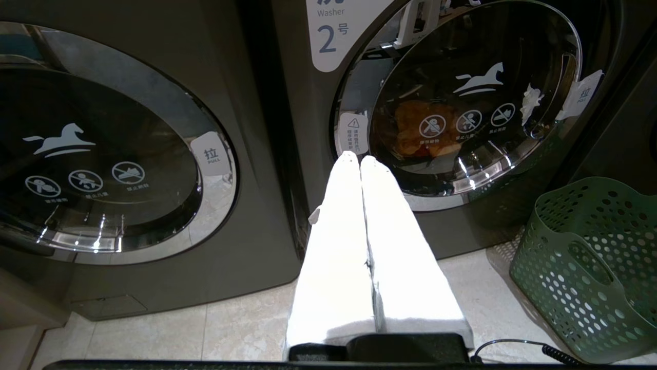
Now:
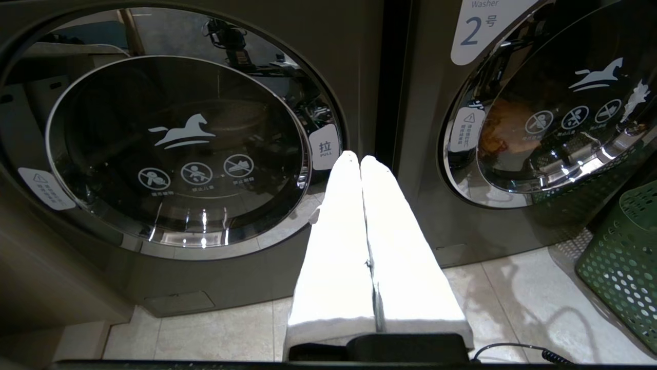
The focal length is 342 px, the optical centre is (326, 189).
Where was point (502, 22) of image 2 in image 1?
[355, 29]
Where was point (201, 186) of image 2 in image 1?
[94, 193]
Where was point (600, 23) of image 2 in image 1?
[464, 29]
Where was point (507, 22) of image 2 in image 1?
[361, 29]
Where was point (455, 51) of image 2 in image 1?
[315, 58]
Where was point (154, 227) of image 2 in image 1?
[58, 233]
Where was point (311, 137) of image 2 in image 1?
[192, 144]
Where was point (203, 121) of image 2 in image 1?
[79, 130]
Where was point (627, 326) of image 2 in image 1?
[552, 327]
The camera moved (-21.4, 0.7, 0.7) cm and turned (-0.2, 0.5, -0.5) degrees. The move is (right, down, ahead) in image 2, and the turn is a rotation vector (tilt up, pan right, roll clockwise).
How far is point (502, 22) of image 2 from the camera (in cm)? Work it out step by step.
Same point in image 1: (355, 29)
Lens distortion: small
Corrected for the turn = (355, 29) rotated by (0.2, -0.5, 0.5) degrees = (353, 28)
Parallax in x = 353 - 502 = -149 px
Pixels from centre = 353 - 326 = 27 px
Depth = (focal length * move right - pixels from centre * move ahead) / parallax = (342 * (-21.4) - 27 * 0.7) / (-149) = (-7318.8 - 18.9) / (-149) = -7337.7 / (-149) = 49.2 cm
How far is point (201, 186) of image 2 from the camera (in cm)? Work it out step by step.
Same point in image 1: (94, 193)
Lens distortion: small
Corrected for the turn = (94, 193) rotated by (0.2, -0.5, 0.5) degrees = (90, 190)
Parallax in x = 90 - 201 = -111 px
Pixels from centre = 90 - 326 = -236 px
Depth = (focal length * move right - pixels from centre * move ahead) / parallax = (342 * (-21.4) - (-236) * 0.7) / (-111) = (-7318.8 - (-165.2)) / (-111) = -7153.6 / (-111) = 64.4 cm
